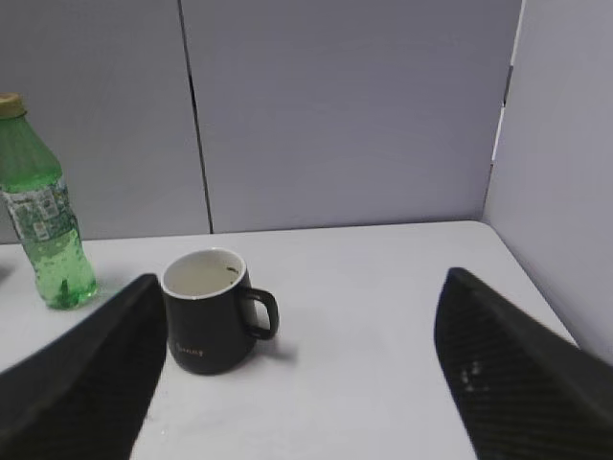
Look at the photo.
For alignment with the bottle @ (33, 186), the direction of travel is left.
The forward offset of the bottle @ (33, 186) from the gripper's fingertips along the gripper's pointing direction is 335mm.
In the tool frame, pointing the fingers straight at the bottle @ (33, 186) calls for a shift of 255mm left and 93mm down.
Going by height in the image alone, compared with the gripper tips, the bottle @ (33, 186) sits higher.
